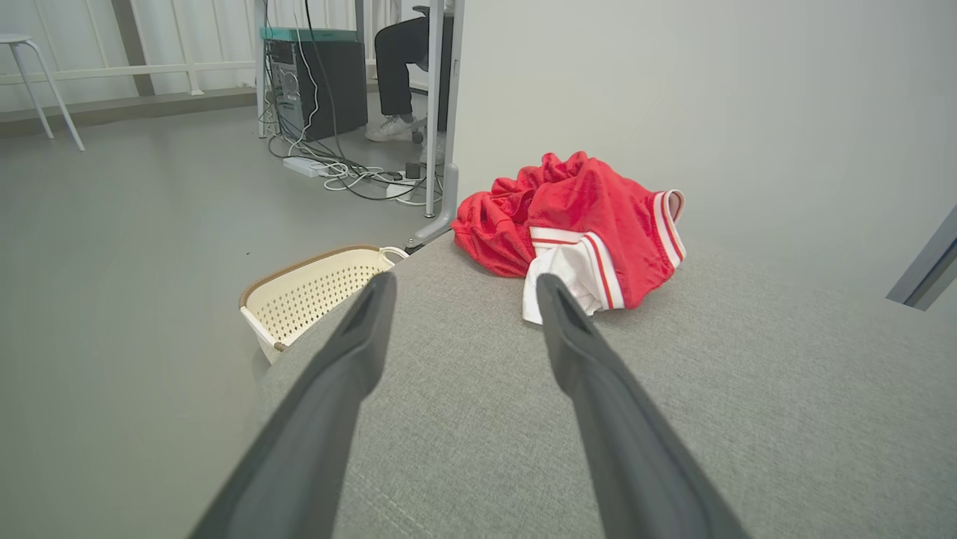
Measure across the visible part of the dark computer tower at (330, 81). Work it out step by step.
Real size ≈ 47.5 cm
Edge pixels: (272, 85), (365, 79)
Apparent size = sqrt((365 - 272)^2 + (85 - 79)^2) = 93 px
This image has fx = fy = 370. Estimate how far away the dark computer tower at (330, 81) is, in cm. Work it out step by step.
Distance from the camera = focal length * real size / apparent size = 370 * 47.5 / 93 = 189.0 cm
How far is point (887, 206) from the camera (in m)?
0.58
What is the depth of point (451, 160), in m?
1.07
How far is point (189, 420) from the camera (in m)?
0.66
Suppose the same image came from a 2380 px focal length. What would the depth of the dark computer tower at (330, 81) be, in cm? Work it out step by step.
Distance from the camera = focal length * real size / apparent size = 2380 * 47.5 / 93 = 1215.6 cm
